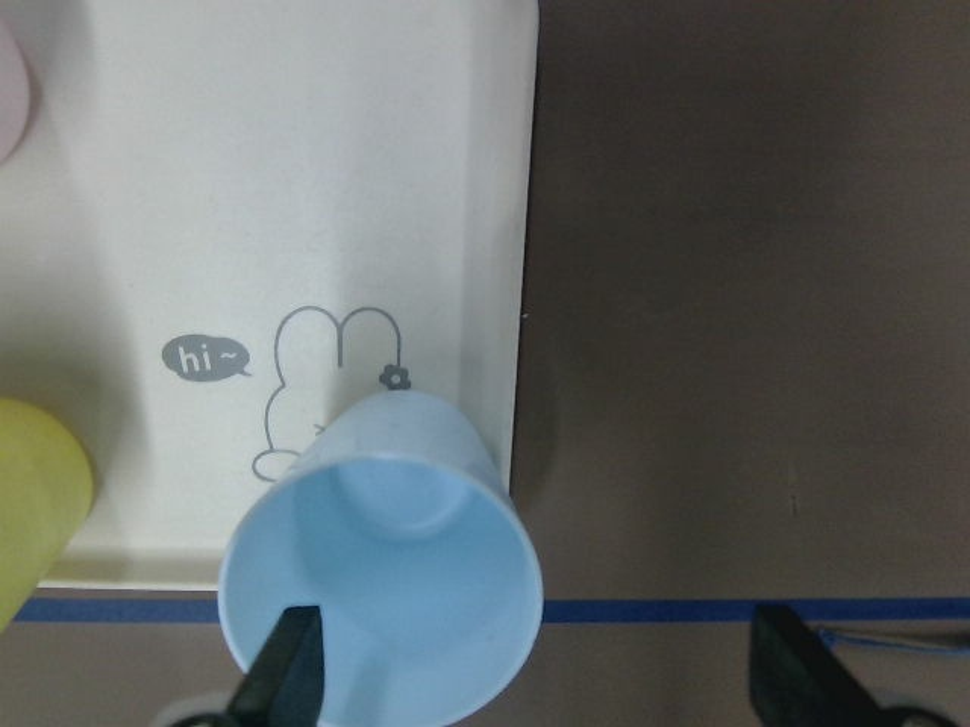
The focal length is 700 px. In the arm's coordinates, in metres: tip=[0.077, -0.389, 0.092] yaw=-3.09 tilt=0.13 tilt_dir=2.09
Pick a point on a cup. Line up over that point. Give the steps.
Cup: at (388, 529)
Where the gripper would land: (537, 590)
Error right in the picture ≈ -0.044 m
Error up in the picture ≈ -0.020 m (measured in the arm's xy plane; from this camera angle, the point appears above the landing spot)
Picture right, in the arm's axes = (cos(yaw), sin(yaw)) = (cos(-3.09), sin(-3.09)) = (-0.999, -0.052)
Picture up, in the arm's axes = (-sin(yaw), cos(yaw)) = (0.052, -0.999)
Move = error right · picture right + error up · picture up = -0.044 · (-0.999, -0.052) + (-0.020) · (0.052, -0.999) = (0.043, 0.022) m
Target = tip + move = (0.077, -0.389) + (0.043, 0.022) = (0.120, -0.367) m
Length of the move = √(0.043² + 0.022²) = 0.048 m
Already lined up (within 0.02 m)? 0.048 ≥ 0.02, so no
